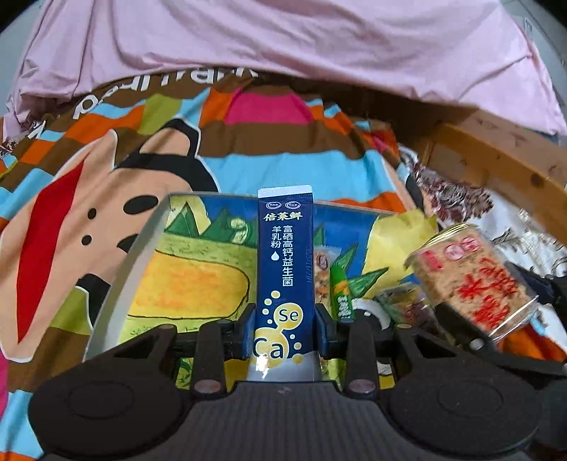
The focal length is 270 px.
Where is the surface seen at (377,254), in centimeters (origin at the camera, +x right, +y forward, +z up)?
(11.4, 31.5, -0.9)

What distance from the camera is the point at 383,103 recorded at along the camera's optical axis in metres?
0.675

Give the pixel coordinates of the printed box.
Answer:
(142, 248)

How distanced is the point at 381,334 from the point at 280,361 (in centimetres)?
5.5

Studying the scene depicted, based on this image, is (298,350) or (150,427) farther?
(298,350)

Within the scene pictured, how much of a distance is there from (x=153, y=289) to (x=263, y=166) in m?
0.228

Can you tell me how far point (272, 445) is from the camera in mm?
41

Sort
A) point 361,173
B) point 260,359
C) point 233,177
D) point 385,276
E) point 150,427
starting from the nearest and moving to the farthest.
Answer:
1. point 150,427
2. point 260,359
3. point 385,276
4. point 233,177
5. point 361,173

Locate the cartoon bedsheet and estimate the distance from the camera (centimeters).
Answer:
(106, 170), 28.4 centimeters

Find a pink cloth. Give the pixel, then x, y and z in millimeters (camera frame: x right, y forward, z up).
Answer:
[284,43], at (-4, 405, 402)

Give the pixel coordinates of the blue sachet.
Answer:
[285,255]

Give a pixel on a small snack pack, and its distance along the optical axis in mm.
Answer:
[323,277], 240 mm

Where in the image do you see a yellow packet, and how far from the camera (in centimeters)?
(400, 241), 32.3 centimeters

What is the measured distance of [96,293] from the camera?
0.687 feet

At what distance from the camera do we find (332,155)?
390mm

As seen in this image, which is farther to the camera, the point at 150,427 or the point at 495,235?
the point at 495,235

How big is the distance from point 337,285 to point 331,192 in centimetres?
16.8

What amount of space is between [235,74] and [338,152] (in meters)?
0.252

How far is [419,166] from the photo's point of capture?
46.8cm

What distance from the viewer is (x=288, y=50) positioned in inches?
16.11

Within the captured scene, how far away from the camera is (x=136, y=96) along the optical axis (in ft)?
1.175

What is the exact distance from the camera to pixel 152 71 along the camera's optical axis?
389 millimetres

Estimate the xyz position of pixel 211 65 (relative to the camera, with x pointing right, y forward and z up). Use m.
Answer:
(-0.147, 0.411, 0.356)
